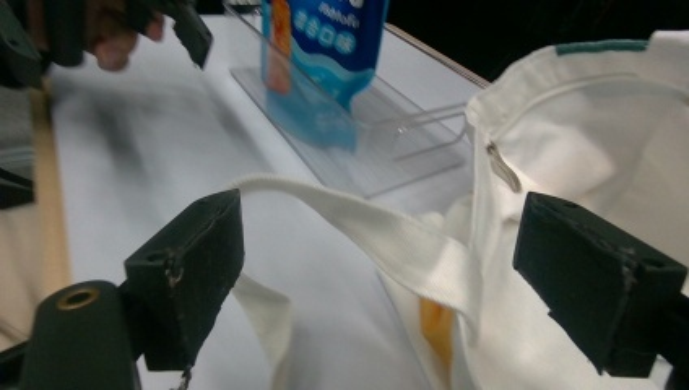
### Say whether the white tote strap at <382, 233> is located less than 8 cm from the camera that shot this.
no

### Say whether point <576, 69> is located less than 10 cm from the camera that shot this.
no

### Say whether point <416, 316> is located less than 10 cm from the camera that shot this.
no

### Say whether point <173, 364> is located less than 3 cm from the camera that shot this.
no

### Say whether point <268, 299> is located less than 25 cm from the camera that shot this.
yes

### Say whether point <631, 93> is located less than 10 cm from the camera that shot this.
no

